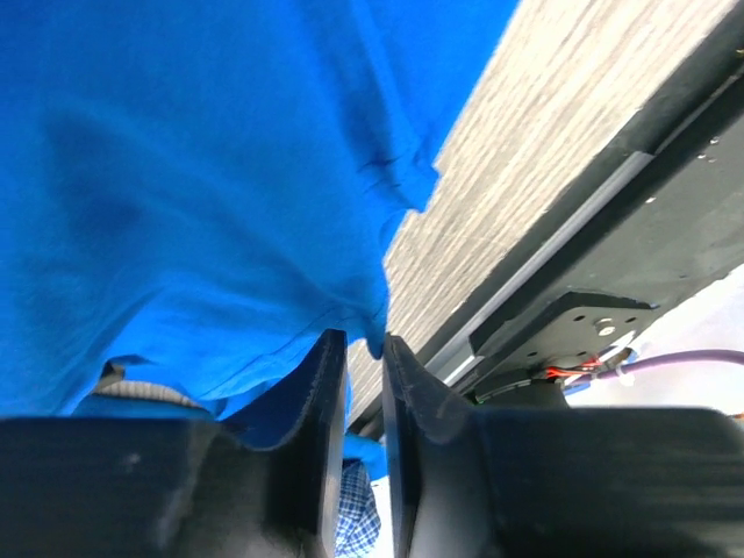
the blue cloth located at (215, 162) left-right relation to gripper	left
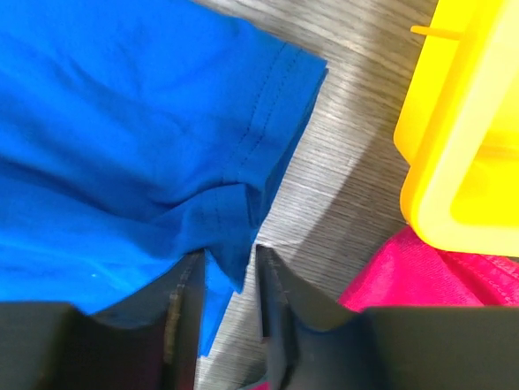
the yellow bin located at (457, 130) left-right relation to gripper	right
